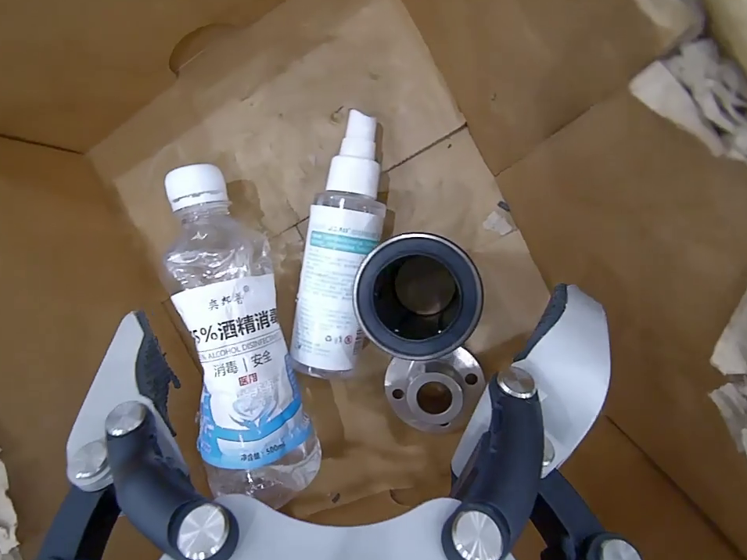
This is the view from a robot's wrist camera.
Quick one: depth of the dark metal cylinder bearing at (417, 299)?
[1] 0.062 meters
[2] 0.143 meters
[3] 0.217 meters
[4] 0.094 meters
3
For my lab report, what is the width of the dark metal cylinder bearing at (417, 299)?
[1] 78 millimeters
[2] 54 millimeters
2
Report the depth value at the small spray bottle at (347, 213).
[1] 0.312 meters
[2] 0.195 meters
2
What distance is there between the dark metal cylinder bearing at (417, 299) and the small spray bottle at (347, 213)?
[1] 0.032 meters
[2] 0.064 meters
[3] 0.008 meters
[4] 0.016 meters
2
